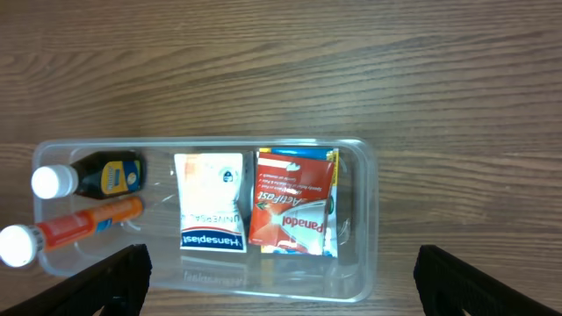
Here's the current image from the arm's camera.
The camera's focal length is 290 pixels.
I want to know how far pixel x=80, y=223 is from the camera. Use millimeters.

approx. 284 millimeters

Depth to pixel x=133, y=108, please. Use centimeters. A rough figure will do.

approx. 36 centimeters

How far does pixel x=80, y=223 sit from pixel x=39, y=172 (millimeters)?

approx. 63 millimeters

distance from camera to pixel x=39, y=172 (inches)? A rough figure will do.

approx. 10 inches

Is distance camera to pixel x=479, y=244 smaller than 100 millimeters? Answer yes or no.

no

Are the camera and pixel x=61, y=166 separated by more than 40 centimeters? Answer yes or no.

no

